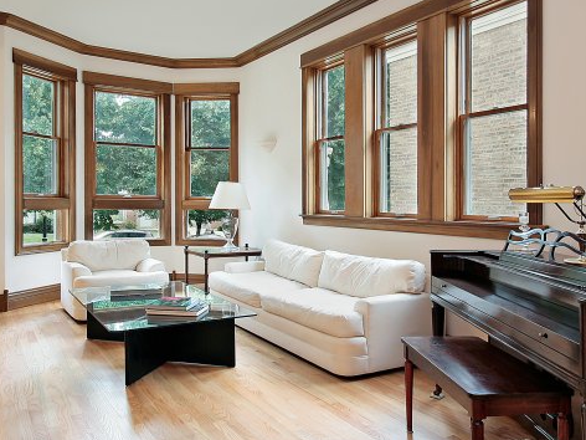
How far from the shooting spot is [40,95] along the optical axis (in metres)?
5.97

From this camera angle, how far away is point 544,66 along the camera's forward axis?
3.30 metres

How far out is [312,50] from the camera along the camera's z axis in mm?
5432

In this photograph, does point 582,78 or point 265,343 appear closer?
point 582,78

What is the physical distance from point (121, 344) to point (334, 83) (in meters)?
3.15

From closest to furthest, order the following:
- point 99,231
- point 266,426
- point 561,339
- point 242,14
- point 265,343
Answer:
point 561,339
point 266,426
point 265,343
point 242,14
point 99,231

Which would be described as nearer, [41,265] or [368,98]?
[368,98]

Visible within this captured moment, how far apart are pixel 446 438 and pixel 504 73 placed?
240cm

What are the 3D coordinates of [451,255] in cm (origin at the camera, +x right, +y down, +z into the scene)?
(99, 22, 336)

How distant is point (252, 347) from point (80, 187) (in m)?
3.27

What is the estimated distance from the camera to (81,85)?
250 inches

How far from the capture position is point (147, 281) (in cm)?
511

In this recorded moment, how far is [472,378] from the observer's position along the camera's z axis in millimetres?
2226

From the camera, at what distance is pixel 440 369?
92.5 inches

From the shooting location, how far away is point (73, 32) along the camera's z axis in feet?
19.2

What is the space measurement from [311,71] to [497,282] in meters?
3.33

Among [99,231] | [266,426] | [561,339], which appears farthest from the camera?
[99,231]

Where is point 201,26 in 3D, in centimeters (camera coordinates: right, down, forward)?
(-97, -205, 565)

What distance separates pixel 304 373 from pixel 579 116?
93.2 inches

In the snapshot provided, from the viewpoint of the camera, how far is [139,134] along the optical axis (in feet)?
22.6

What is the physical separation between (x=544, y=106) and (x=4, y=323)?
4865 mm

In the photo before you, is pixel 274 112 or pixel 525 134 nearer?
pixel 525 134

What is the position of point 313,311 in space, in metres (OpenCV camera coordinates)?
(0.14, 0.63, 3.75)
